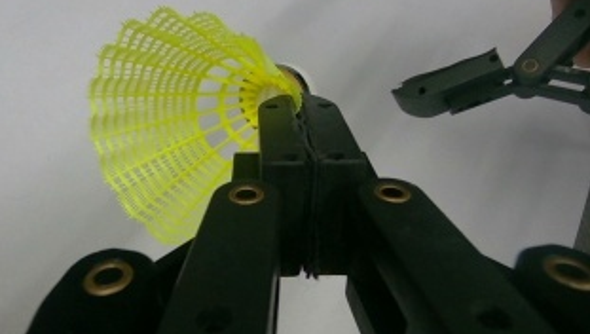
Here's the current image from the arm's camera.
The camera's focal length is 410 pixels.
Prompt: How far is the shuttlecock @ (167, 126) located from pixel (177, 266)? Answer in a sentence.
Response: As the crow flies, the shuttlecock @ (167, 126) to pixel (177, 266) is 8.5 cm.

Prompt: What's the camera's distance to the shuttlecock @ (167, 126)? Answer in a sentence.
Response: The photo places the shuttlecock @ (167, 126) at a depth of 14.7 cm.

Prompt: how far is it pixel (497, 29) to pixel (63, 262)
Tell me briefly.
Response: Straight-line distance, pixel (497, 29) to pixel (63, 262): 36.6 cm.

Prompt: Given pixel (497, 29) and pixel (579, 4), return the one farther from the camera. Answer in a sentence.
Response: Between pixel (579, 4) and pixel (497, 29), the one that lies farther from the camera is pixel (497, 29).

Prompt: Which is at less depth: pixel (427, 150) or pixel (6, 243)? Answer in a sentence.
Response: Between pixel (427, 150) and pixel (6, 243), the one more in the foreground is pixel (6, 243).

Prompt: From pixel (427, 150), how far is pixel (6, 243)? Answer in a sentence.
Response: The direct distance between pixel (427, 150) and pixel (6, 243) works out to 25.8 cm.

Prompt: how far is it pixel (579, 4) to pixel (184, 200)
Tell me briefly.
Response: Straight-line distance, pixel (579, 4) to pixel (184, 200): 16.2 cm.

